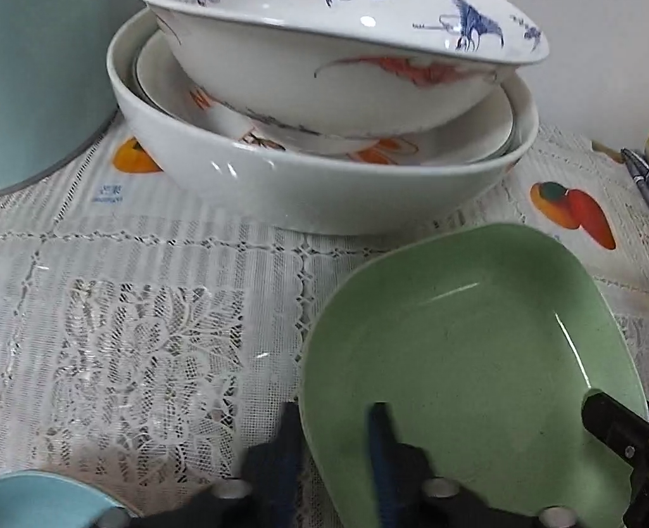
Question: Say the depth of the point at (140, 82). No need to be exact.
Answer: 13 cm

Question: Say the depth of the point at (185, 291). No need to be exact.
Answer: 15 cm

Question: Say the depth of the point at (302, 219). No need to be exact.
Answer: 14 cm

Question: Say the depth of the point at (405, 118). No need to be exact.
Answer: 12 cm

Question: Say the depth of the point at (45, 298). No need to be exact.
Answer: 13 cm

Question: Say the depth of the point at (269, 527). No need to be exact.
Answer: 6 cm

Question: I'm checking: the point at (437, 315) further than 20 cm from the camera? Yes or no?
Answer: no

